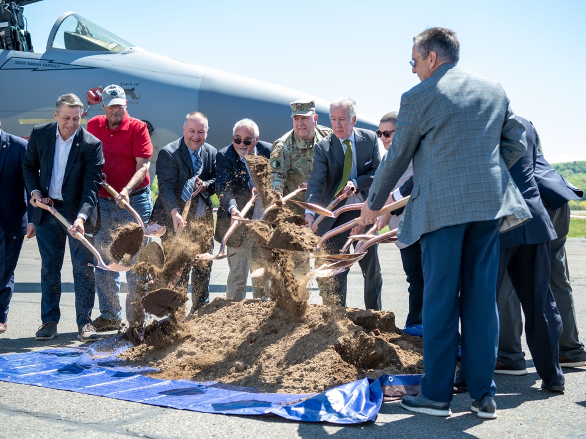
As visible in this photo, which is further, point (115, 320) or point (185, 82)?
point (185, 82)

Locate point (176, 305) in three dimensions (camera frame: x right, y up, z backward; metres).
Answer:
(-0.89, -0.66, -4.62)

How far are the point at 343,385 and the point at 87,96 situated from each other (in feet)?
22.8

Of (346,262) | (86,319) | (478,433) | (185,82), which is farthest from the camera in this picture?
(185,82)

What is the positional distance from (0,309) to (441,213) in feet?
14.2

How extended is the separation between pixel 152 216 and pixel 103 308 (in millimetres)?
982

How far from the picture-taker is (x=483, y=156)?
3166 mm

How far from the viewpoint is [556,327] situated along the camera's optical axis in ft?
12.0

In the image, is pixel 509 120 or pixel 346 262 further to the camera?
pixel 346 262

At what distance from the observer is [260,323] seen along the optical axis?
4.60 metres

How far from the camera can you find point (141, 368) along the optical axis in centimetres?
426

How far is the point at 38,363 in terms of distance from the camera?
14.3 feet

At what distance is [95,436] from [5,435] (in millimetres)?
424

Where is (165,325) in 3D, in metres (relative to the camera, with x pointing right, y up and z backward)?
(-0.98, -0.81, -4.65)

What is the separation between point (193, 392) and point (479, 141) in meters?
2.18

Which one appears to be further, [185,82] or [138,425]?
[185,82]

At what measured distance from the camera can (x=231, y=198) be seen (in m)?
5.51

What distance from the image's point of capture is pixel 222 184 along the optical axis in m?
5.61

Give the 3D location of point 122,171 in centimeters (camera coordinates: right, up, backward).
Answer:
(-168, 48, -597)

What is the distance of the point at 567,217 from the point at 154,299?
3.01 m

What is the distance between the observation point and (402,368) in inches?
153

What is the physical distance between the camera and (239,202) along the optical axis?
18.8 ft

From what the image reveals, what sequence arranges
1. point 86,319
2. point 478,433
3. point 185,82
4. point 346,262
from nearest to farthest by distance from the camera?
point 478,433 → point 346,262 → point 86,319 → point 185,82
